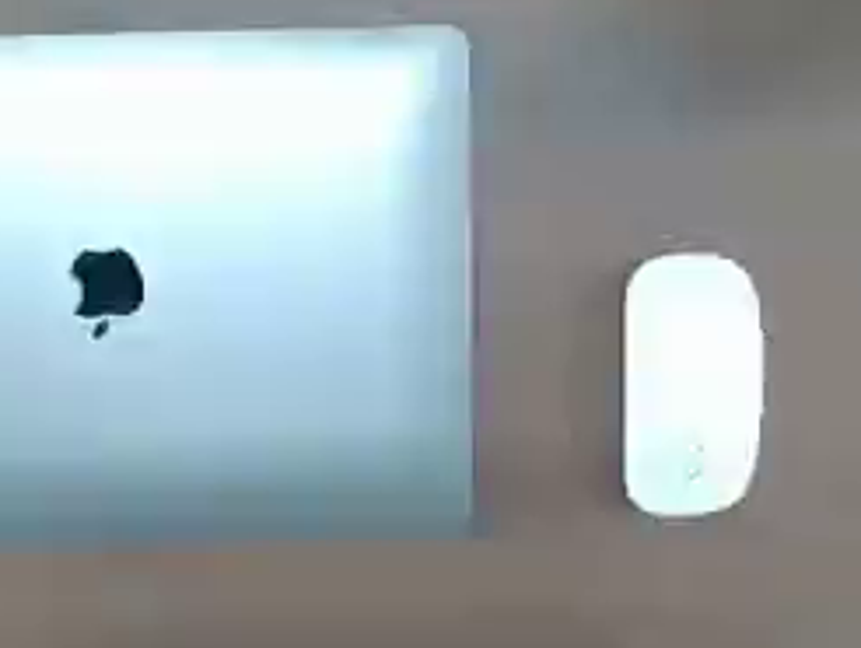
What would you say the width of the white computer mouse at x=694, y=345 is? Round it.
6 centimeters
